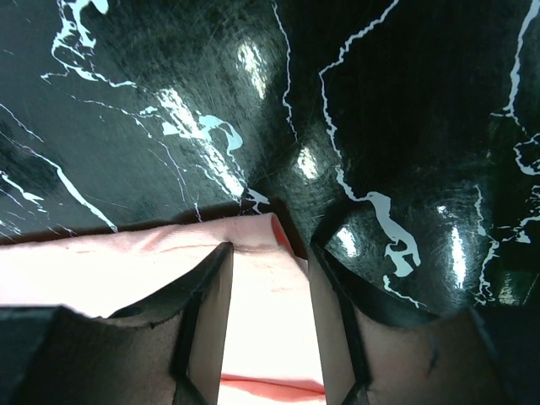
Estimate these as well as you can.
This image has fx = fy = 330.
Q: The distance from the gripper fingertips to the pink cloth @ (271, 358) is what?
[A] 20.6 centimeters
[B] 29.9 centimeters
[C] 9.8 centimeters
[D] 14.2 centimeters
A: D
